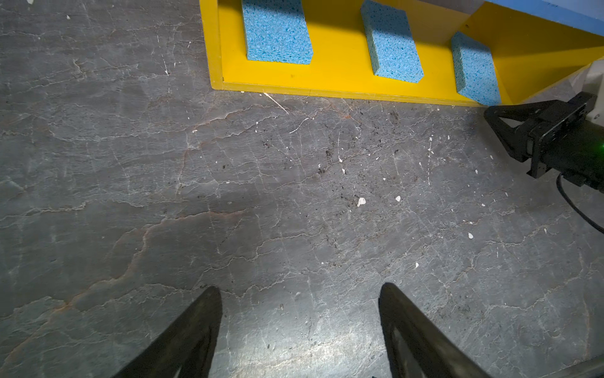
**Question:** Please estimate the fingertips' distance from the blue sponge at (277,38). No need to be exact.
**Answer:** Approximately 25 cm

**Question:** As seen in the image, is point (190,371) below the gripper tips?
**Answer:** Yes

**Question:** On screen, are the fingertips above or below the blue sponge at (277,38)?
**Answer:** Below

